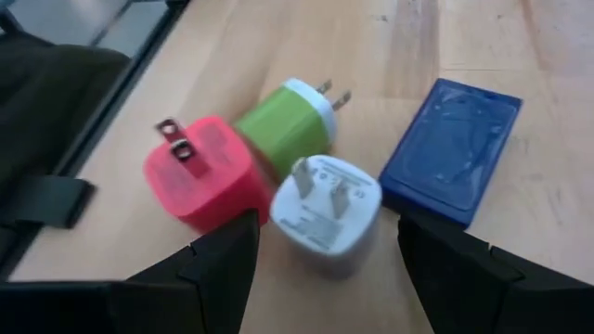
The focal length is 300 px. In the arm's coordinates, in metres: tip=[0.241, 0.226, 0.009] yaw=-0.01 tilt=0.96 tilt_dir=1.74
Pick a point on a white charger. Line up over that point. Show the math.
White charger: pixel (327, 215)
Spot straight below the gripper: (328, 218)
Error right in the image ≈ 0.002 m
Error up in the image ≈ -0.005 m
Image right, in the arm's axes = (cos(yaw), sin(yaw)) = (cos(-0.01), sin(-0.01)) = (1.000, -0.010)
Image up, in the arm's axes = (-sin(yaw), cos(yaw)) = (0.010, 1.000)
Move = error right × image right + error up × image up = 0.002 × (1.000, -0.010) + (-0.005) × (0.010, 1.000) = (0.002, -0.005) m
Goal = tip + move = (0.241, 0.226) + (0.002, -0.005) = (0.243, 0.221) m
Distance to move = √(0.002² + (-0.005)²) = 0.005 m
Lined up before moving (within 0.02 m)? 0.005 < 0.02, so yes
